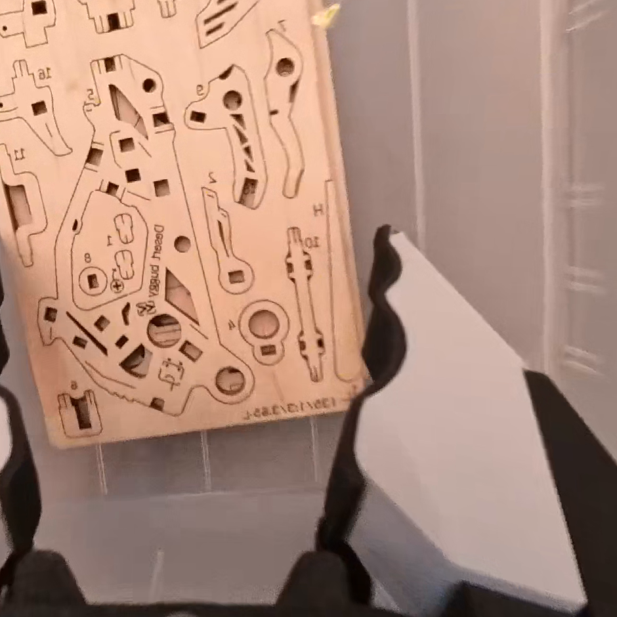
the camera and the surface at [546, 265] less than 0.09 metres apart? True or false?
false

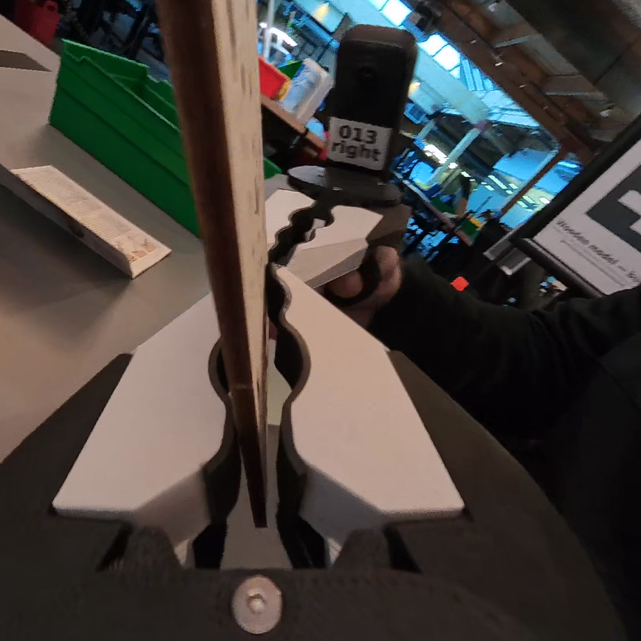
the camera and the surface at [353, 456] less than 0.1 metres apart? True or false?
true

